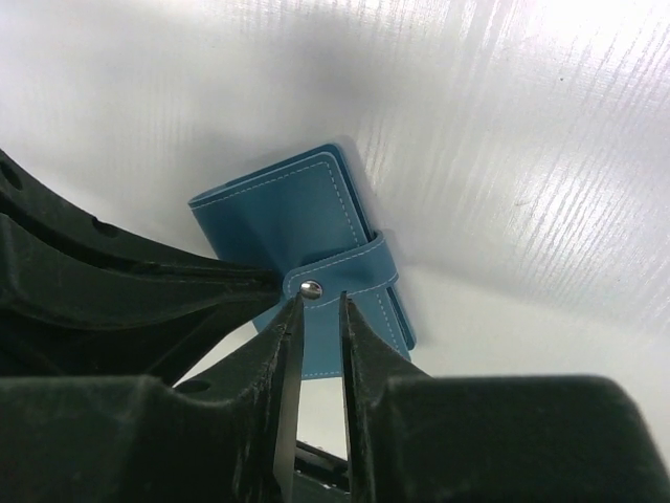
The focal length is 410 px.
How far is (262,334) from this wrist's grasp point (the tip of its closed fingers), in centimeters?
4.2

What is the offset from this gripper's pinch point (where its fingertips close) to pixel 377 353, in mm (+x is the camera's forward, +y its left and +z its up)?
(-54, -15, -3)

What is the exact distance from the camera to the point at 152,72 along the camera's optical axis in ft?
0.590

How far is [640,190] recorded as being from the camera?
14.6cm

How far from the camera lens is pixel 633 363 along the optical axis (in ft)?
0.573

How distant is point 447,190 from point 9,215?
141 mm

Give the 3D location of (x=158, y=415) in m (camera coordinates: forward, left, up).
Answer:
(0.037, 0.016, -0.015)

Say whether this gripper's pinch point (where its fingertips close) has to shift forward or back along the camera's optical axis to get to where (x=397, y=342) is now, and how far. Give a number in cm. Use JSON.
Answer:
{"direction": "forward", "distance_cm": 3.9}

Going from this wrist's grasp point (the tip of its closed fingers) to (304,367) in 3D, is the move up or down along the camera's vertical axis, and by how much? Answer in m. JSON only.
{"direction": "down", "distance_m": 0.038}

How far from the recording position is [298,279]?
182mm

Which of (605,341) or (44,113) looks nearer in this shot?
(605,341)

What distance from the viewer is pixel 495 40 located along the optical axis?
139 millimetres

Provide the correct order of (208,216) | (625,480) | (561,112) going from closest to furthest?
(625,480) → (561,112) → (208,216)

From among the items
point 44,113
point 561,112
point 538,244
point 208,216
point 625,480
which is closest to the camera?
point 625,480

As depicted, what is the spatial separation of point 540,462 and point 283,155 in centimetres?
16.5

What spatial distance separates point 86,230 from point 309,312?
0.330 ft

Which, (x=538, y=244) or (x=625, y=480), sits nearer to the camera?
(x=625, y=480)

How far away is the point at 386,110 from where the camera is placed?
159 millimetres

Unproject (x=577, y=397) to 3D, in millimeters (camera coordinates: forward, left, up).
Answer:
(33, -20, -12)

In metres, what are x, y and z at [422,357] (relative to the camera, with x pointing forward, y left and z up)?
(0.205, -0.042, -0.052)

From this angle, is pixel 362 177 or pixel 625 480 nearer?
pixel 625 480

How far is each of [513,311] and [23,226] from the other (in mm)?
176

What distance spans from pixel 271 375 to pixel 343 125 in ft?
0.373

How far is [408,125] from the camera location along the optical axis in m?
0.159

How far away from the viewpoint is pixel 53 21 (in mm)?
183

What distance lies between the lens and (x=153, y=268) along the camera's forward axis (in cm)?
13.5
